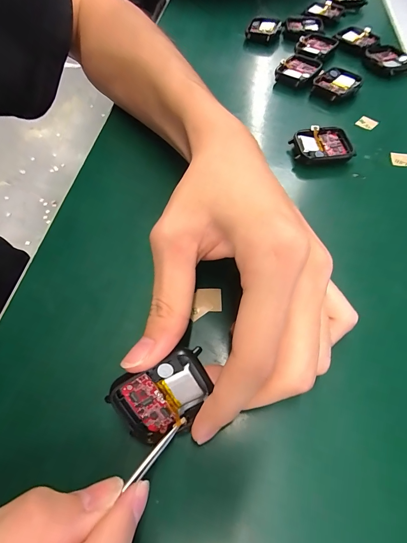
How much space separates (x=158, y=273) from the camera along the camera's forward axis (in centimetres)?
14.0

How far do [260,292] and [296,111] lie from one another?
26.5 centimetres

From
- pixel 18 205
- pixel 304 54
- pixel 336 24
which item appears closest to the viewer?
pixel 304 54

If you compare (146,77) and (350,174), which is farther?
(350,174)

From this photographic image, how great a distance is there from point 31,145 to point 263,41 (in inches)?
56.82

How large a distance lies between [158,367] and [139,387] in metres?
0.014

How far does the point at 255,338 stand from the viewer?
116mm

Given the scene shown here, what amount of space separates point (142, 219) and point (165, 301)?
0.323 ft

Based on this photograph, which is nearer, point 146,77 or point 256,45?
point 146,77

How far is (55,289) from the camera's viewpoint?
18.8 cm

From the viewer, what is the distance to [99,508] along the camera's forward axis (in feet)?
0.346

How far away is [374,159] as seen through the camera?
241 millimetres

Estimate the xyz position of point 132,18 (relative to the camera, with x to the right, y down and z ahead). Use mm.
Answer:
(-60, -212, 246)

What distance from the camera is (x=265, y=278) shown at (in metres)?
0.114

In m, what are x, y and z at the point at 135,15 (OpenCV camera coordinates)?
(-0.058, -0.215, 0.247)

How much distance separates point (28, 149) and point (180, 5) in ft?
4.130

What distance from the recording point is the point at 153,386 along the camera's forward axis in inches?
5.38

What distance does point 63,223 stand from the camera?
0.214 meters

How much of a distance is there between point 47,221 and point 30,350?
1173mm

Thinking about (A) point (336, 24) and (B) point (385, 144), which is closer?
(B) point (385, 144)

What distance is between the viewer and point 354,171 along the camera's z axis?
0.773ft

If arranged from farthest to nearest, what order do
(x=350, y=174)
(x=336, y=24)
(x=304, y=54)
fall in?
(x=336, y=24) → (x=304, y=54) → (x=350, y=174)

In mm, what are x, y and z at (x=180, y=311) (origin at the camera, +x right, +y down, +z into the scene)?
(-10, 18, 133)
